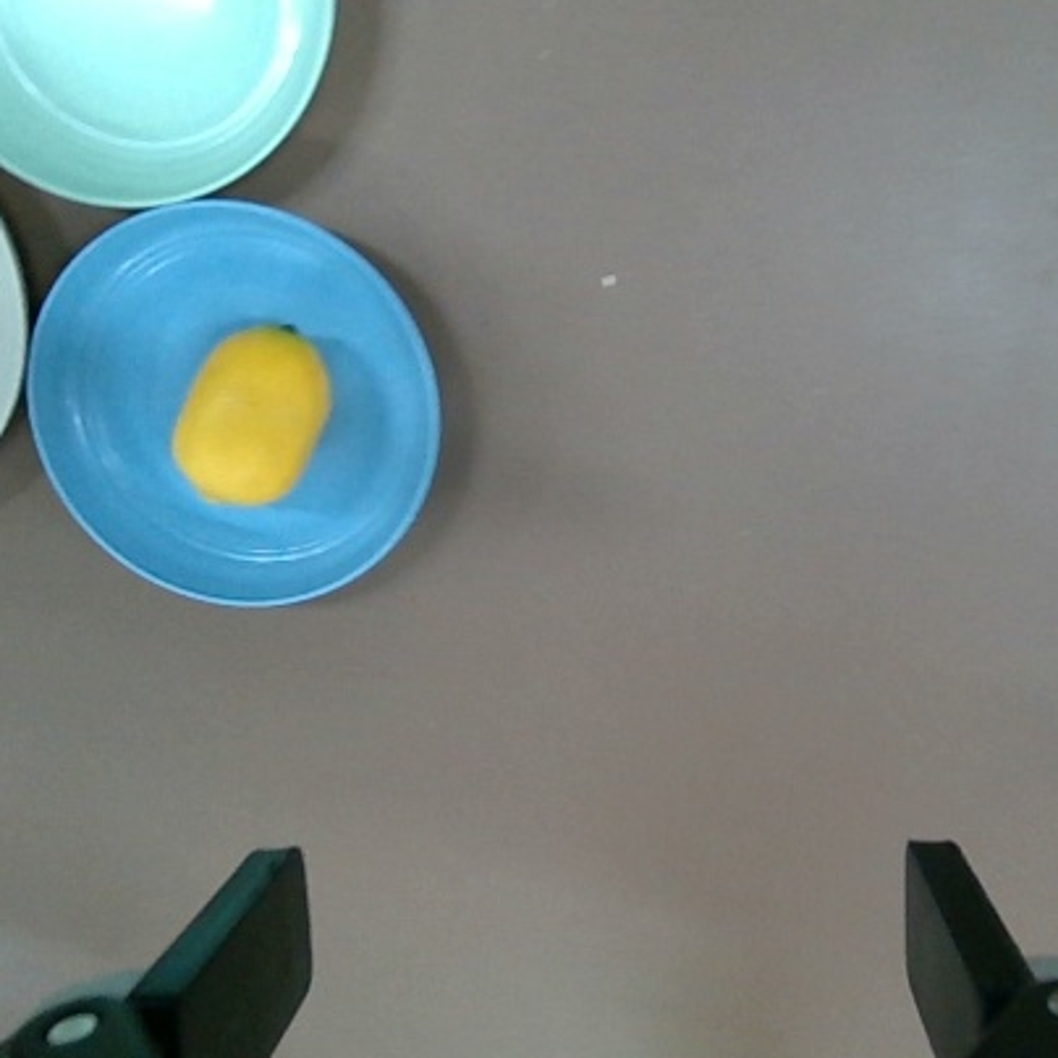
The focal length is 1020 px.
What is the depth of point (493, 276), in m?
0.49
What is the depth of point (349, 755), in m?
0.56
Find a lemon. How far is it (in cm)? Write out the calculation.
Position in the image: (252, 412)
Opposite edges: (217, 501), (291, 330)
Size in the image = √((291 - 217)² + (501 - 330)²) = 186 px
Physical size ≈ 8.5 cm
Distance from the camera = focal length × physical size / size in the image = 1020 × 8.5 / 186 = 46.6 cm
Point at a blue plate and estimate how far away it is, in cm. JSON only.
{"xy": [121, 362], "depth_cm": 48.8}
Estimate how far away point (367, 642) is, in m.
0.54
